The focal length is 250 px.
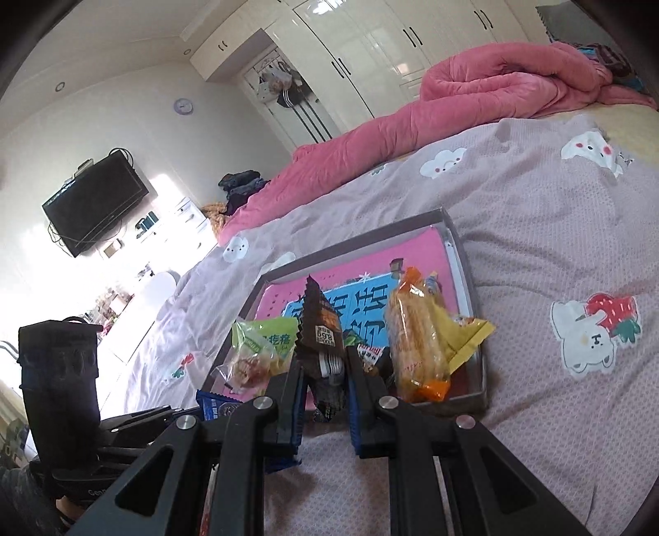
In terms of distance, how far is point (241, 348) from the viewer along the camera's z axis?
220 millimetres

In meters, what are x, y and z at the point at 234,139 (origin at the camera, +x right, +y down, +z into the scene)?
(-1.065, -1.710, 2.408)

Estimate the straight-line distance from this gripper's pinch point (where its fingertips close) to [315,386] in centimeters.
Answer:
3.5

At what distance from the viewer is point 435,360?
0.138 m

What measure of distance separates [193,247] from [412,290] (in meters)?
1.715

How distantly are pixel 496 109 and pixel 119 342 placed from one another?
1.892m

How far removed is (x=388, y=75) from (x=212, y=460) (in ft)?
8.928

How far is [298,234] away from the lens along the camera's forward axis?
491 millimetres

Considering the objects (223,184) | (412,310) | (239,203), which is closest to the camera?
(412,310)

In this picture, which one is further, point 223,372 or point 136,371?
point 136,371

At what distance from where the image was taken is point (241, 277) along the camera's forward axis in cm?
52.8

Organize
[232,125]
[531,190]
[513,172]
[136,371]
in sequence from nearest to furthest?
[531,190] → [513,172] → [136,371] → [232,125]

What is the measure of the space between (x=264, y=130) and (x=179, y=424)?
3.613 meters

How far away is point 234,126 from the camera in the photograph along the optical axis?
2.426m

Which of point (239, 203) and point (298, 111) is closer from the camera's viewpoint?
point (239, 203)

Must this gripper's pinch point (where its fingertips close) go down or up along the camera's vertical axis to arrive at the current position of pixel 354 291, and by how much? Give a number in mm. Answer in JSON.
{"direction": "up", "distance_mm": 33}

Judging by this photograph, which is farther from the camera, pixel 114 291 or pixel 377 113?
pixel 377 113

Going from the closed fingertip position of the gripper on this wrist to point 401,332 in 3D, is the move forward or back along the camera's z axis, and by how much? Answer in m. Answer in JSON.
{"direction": "forward", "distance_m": 0.031}

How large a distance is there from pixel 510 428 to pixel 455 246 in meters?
0.186

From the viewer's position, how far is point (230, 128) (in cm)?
235.9

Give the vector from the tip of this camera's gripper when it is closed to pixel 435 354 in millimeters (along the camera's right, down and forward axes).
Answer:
(65, 4, 11)

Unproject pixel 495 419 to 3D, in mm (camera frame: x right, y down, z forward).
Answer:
(105, 82, 116)

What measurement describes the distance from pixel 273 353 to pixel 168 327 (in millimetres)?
473

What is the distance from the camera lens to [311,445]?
17.8cm

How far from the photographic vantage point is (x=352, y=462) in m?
0.153

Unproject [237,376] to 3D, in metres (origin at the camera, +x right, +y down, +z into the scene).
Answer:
(-0.083, 0.082, 0.217)

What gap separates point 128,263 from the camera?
133.3cm
